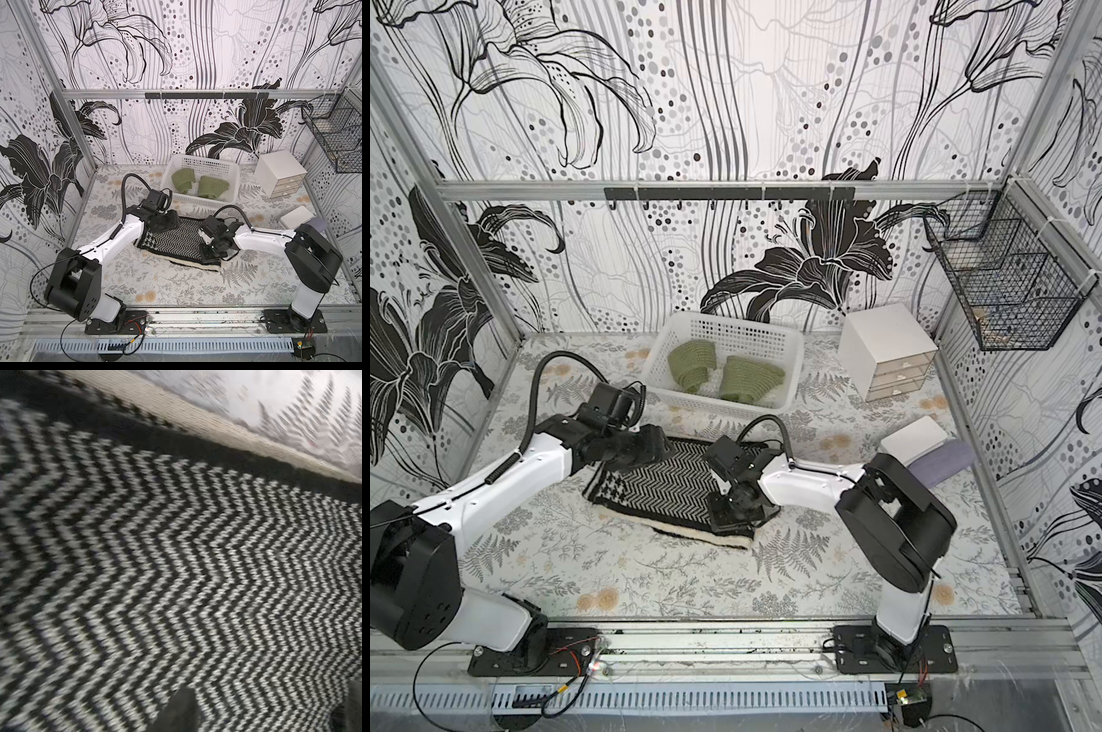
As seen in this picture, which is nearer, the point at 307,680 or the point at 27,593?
the point at 27,593

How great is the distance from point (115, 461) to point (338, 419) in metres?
0.166

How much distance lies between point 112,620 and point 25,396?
0.114 m

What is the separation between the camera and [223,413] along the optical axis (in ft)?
0.607

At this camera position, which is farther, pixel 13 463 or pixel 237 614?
pixel 237 614

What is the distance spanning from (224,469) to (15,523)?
110 mm

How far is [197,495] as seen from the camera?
0.181 m

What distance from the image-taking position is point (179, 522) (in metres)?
0.182

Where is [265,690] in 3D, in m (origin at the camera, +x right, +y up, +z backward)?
(0.062, -0.095, -0.209)

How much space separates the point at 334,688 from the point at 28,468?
0.818ft

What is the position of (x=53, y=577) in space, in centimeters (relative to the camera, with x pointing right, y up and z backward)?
(-6.1, -1.2, -17.6)

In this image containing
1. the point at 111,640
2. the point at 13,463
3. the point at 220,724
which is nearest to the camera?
the point at 13,463

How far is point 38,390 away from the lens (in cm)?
16.4

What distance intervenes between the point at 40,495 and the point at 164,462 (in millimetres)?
63

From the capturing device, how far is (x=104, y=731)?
0.194 meters

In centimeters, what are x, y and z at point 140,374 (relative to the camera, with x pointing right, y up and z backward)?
(-2.1, 9.6, -17.6)

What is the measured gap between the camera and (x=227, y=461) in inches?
7.13

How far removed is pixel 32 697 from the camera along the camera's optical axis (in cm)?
18.3

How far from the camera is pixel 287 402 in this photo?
0.627ft

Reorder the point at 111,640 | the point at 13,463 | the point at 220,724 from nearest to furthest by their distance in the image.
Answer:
the point at 13,463 < the point at 111,640 < the point at 220,724

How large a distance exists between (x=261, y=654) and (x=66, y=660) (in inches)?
4.66

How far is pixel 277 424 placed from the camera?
0.630ft

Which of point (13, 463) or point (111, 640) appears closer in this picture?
point (13, 463)
